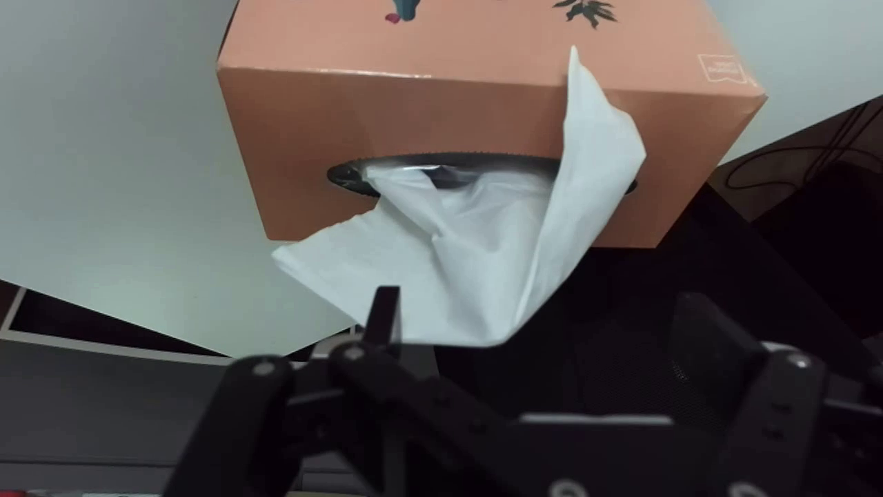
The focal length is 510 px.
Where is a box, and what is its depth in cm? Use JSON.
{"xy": [360, 78], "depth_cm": 20.6}
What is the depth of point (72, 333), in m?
1.057
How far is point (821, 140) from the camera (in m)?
1.471
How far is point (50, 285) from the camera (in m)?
0.531
